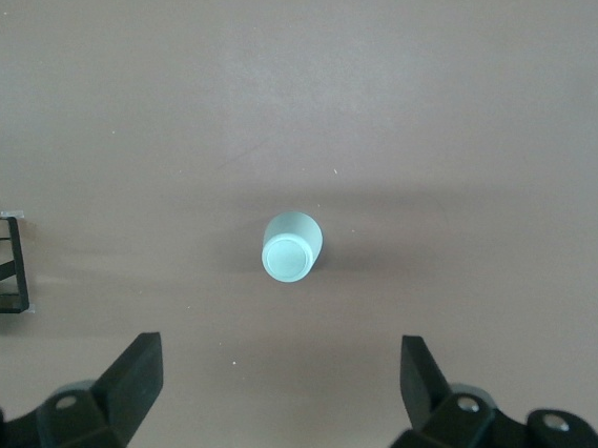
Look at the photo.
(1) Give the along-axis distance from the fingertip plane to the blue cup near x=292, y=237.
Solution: 0.28 m
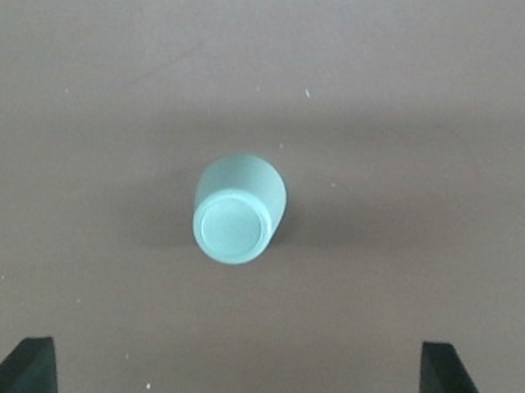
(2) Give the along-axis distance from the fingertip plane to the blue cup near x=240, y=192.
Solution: 0.27 m
